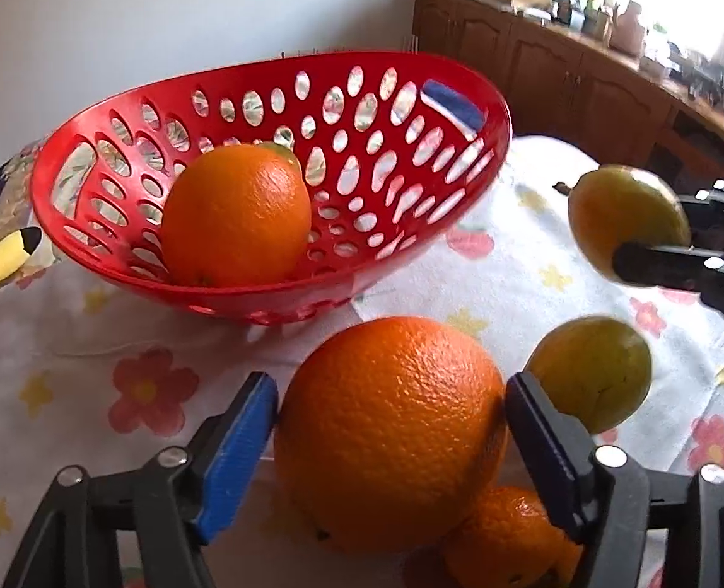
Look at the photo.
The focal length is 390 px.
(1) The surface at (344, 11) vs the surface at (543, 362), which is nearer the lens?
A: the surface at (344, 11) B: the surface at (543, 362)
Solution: B
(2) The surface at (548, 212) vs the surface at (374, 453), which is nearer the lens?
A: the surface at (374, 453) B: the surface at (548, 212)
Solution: A
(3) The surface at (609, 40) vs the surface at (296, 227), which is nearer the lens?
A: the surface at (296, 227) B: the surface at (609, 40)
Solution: A
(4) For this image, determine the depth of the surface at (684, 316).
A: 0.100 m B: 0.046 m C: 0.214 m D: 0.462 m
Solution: C
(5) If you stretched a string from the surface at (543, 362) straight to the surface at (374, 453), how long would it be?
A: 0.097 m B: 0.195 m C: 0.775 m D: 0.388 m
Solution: A
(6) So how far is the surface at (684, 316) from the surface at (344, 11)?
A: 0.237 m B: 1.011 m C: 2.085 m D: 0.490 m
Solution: C
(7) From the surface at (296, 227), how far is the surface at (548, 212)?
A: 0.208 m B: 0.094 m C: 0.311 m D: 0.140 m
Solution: A
